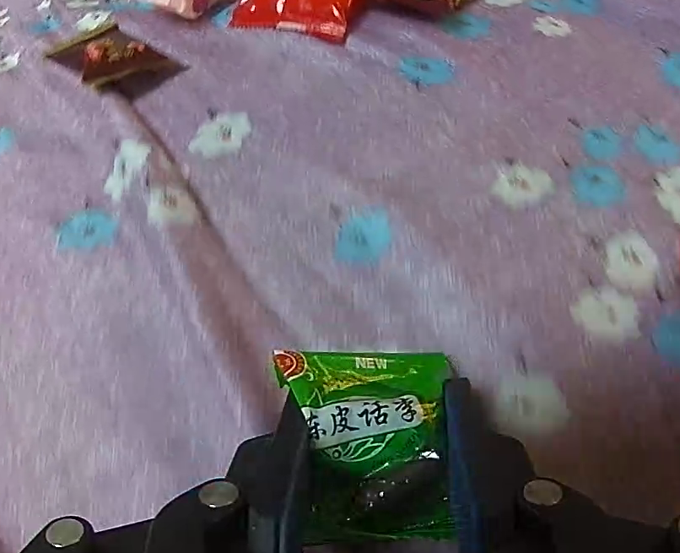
- Taking the spot at <625, 270> as the closer one, how much farther is the spot at <484, 67>?
- ~6.0 centimeters.
- Judging from the image, how far is the green plum packet at <375, 441> from the spot at <625, 270>?
- ~9.8 centimeters.
- Please determine how far apart the spot at <319, 458> and the spot at <52, 429> are.
- ~8.5 centimeters.
- Looking at this photo, what's the depth of the green plum packet at <375, 441>?
- ~10.2 centimeters.
- Distance of the spot at <52, 429> from the lens?
- ~13.1 centimeters.
- What's the camera depth reading for the spot at <21, 420>?
- ~13.2 centimeters.
